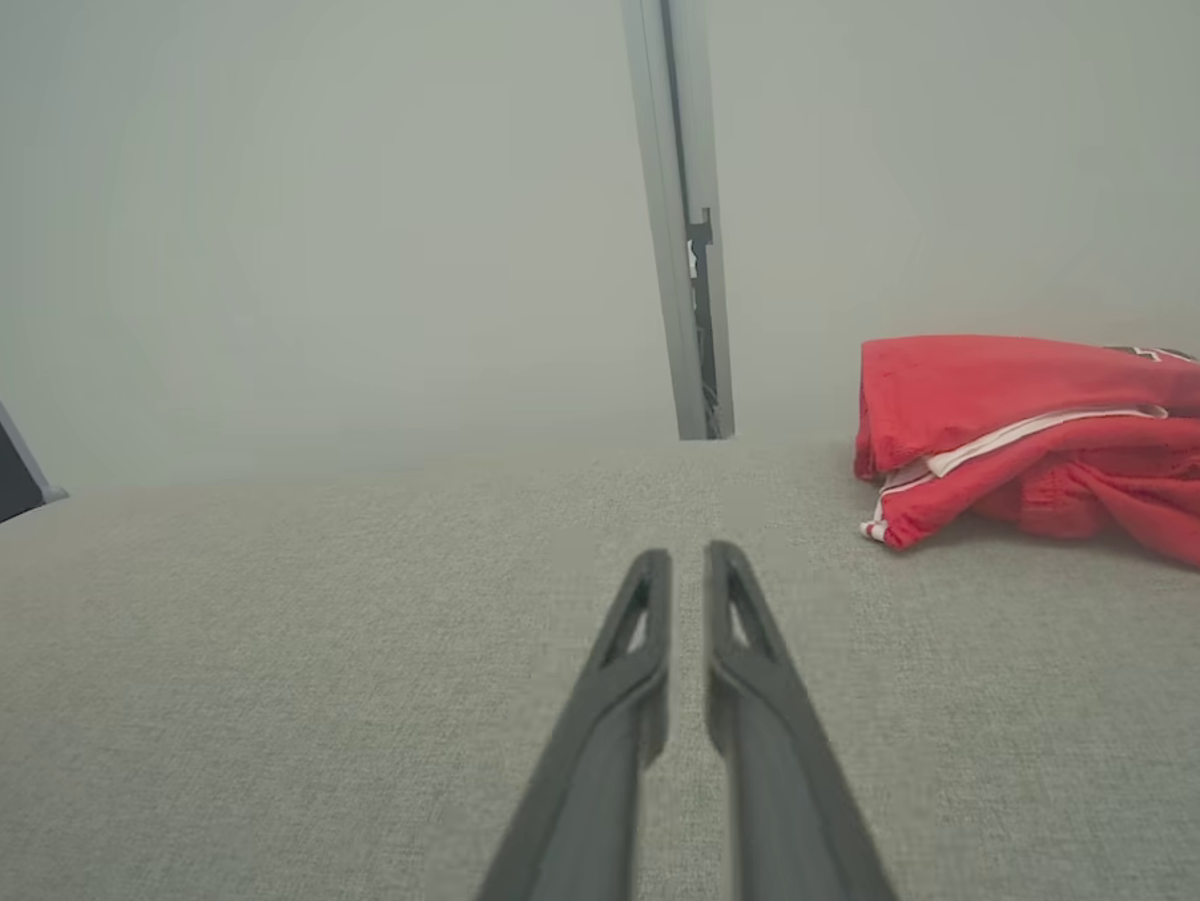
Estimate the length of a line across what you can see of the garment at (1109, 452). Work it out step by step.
Real span: about 9.1 cm
Edges: (1103, 532), (1117, 347)
Apparent span = sqrt((1117 - 1103)^2 + (532 - 347)^2) = 186 px
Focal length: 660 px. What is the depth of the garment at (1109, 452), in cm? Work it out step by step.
Distance = focal length * real span / apparent span = 660 * 9.1 / 186 = 32.3 cm
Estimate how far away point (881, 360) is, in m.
0.400
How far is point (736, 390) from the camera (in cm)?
77.0
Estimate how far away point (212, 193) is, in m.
0.716
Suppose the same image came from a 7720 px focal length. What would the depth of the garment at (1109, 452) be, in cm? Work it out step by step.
Distance = focal length * real span / apparent span = 7720 * 9.1 / 186 = 377.7 cm
